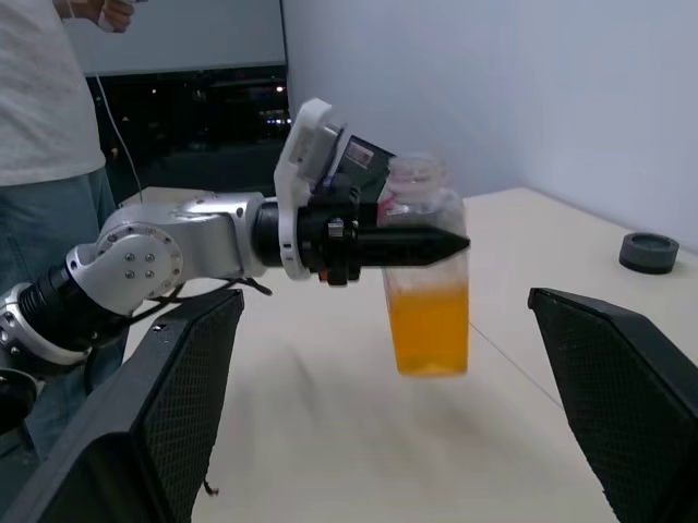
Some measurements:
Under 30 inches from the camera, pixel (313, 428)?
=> Yes
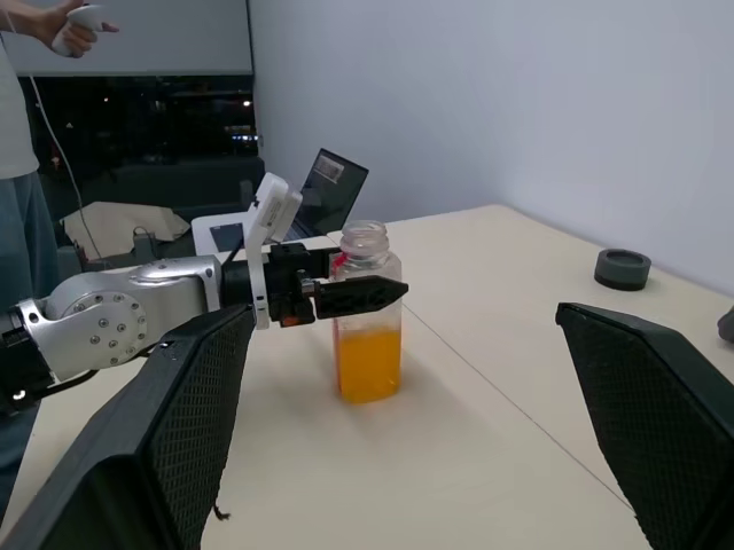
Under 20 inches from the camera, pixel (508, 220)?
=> No
